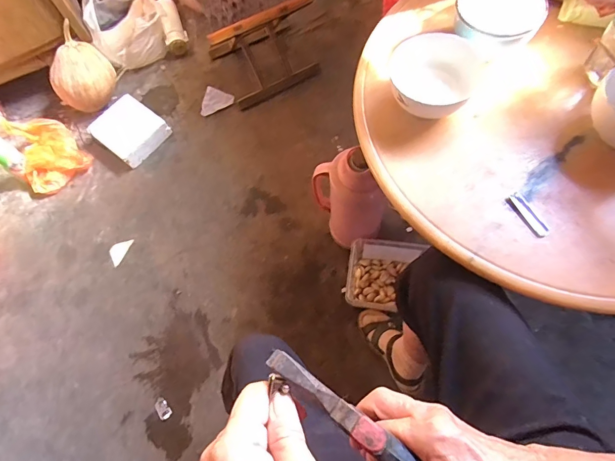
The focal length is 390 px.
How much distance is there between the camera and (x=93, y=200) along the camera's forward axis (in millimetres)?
1120

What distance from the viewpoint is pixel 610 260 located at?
458 mm

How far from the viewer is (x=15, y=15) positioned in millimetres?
956

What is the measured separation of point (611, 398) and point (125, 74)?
159.0cm

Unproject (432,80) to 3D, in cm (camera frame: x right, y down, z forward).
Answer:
(18.4, -22.0, 57.1)

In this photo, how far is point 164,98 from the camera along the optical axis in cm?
119.7

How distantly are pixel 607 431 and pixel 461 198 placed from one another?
2.371 feet

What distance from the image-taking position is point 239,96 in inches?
46.45

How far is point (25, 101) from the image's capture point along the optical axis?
122.7cm

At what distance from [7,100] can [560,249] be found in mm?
1528

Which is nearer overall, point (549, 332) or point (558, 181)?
point (558, 181)

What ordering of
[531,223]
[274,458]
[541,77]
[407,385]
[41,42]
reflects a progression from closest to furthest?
[274,458]
[531,223]
[541,77]
[407,385]
[41,42]

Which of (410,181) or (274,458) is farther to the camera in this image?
(410,181)

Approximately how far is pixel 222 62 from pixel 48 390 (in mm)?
1036

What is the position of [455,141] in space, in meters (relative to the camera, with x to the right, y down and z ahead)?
(0.202, -0.121, 0.530)

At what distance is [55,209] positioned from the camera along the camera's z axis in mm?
1108

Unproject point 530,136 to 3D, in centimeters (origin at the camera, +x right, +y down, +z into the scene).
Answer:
(31.1, -13.1, 54.3)

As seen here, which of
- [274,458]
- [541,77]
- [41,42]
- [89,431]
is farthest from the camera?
[41,42]

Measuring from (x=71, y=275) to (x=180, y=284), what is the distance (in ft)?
1.010

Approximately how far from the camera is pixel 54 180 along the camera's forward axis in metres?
1.112

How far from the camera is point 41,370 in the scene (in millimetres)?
958

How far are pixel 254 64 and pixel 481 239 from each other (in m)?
0.920
